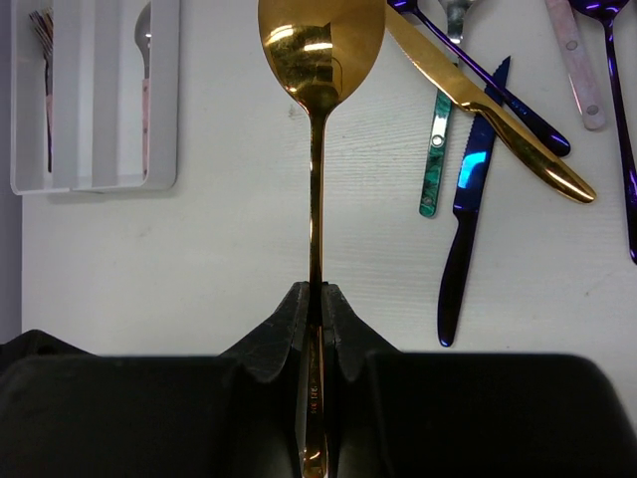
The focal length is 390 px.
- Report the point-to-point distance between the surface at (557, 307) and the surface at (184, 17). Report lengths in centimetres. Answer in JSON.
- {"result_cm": 45.3}
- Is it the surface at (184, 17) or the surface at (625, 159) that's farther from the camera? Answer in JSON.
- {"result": "surface at (184, 17)"}
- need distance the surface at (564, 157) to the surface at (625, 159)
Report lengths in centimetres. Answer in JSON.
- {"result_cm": 3.3}
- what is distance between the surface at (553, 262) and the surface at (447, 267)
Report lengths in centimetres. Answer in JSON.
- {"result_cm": 7.0}
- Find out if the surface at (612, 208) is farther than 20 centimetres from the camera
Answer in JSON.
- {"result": true}
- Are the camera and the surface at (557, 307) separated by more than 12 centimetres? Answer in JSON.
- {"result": true}
